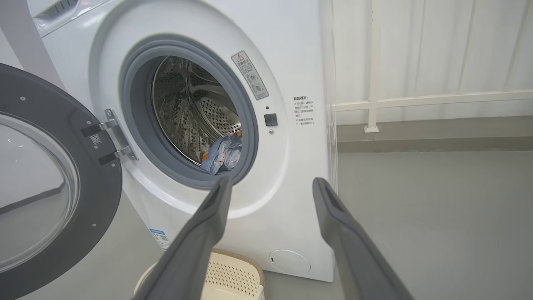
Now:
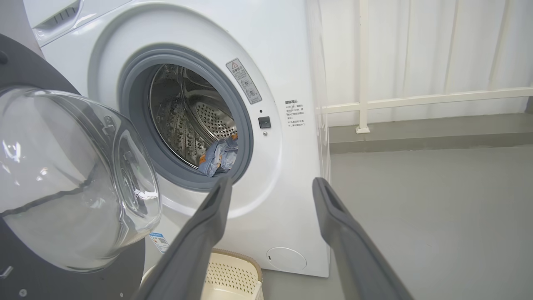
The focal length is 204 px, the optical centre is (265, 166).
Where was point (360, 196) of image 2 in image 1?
[367, 198]
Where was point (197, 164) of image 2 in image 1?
[200, 161]
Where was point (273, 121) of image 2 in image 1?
[280, 119]
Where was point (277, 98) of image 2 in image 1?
[285, 94]
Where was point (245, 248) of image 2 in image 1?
[247, 249]
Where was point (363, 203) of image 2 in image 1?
[370, 205]
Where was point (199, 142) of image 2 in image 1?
[203, 138]
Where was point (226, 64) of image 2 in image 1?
[231, 56]
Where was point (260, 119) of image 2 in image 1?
[266, 116]
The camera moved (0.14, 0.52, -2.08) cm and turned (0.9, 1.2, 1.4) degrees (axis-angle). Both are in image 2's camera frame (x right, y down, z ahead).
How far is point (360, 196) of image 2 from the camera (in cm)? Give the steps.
Same point in image 1: (367, 198)
Lens distortion: small
With the camera's turn undone = (367, 198) rotated by (-0.9, -1.2, -1.4) degrees = (363, 199)
Disparity in x = 363 - 360 = 3 px, too small to triangulate
Depth ≈ 85.3 cm
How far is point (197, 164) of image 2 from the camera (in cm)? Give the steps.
Same point in image 1: (200, 161)
Lens distortion: small
With the camera's turn undone = (200, 161) rotated by (-0.9, -1.2, -1.4) degrees = (195, 166)
Disparity in x = 195 - 197 = -2 px, too small to triangulate
Depth ≈ 62.7 cm
